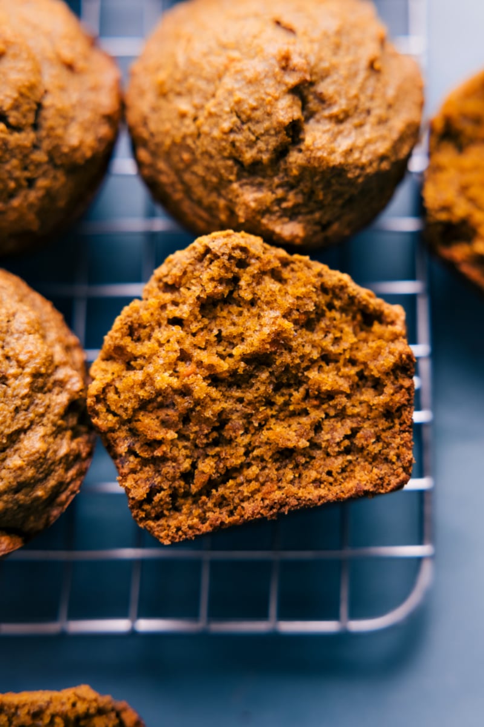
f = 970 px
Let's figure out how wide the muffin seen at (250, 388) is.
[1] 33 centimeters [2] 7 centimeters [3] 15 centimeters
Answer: [2]
